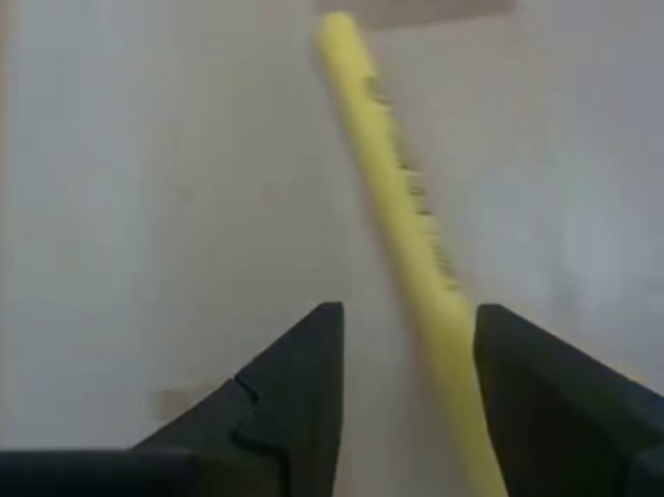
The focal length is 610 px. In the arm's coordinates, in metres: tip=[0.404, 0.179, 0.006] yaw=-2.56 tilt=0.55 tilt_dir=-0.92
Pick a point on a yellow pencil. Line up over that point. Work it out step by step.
Yellow pencil: at (440, 309)
Where the gripper would land: (405, 325)
Error right in the picture ≈ 0.007 m
Error up in the picture ≈ 0.003 m
Picture right, in the arm's axes = (cos(yaw), sin(yaw)) = (cos(-2.56), sin(-2.56)) = (-0.836, -0.549)
Picture up, in the arm's axes = (-sin(yaw), cos(yaw)) = (0.549, -0.836)
Move = error right × picture right + error up × picture up = 0.007 × (-0.836, -0.549) + 0.003 × (0.549, -0.836) = (-0.004, -0.006) m
Goal = tip + move = (0.404, 0.179) + (-0.004, -0.006) = (0.400, 0.173) m
Distance to move = √((-0.004)² + (-0.006)²) = 0.007 m
Lined up to begin with (within 0.02 m)? 0.007 < 0.02, so yes
